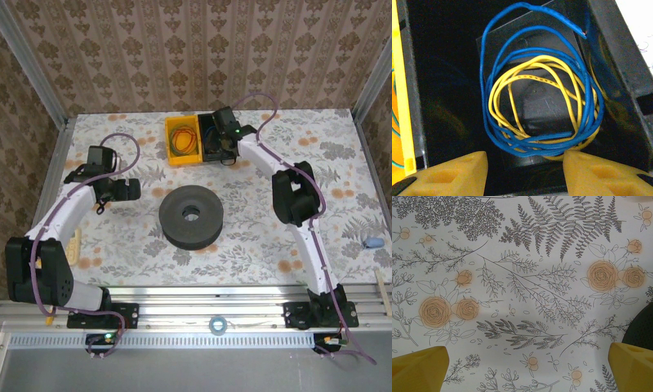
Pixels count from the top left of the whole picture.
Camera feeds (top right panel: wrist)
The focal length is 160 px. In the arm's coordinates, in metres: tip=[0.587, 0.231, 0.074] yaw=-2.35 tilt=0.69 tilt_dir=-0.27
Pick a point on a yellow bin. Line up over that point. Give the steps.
Yellow bin: pixel (402, 102)
Where the gripper would land: (547, 145)
Error right in the image ≈ -0.072 m
Error up in the image ≈ 0.034 m
Image right, in the arm's axes = (cos(yaw), sin(yaw)) = (cos(-2.35), sin(-2.35)) = (-0.703, -0.711)
Image up, in the arm's axes = (-sin(yaw), cos(yaw)) = (0.711, -0.703)
Move = error right × image right + error up × image up = -0.072 × (-0.703, -0.711) + 0.034 × (0.711, -0.703) = (0.075, 0.027) m
Target = tip + move = (0.587, 0.231) + (0.075, 0.027) = (0.662, 0.258) m
Length of the move = √(0.075² + 0.027²) = 0.080 m
Lined up before the move (within 0.02 m)? 0.080 ≥ 0.02, so no
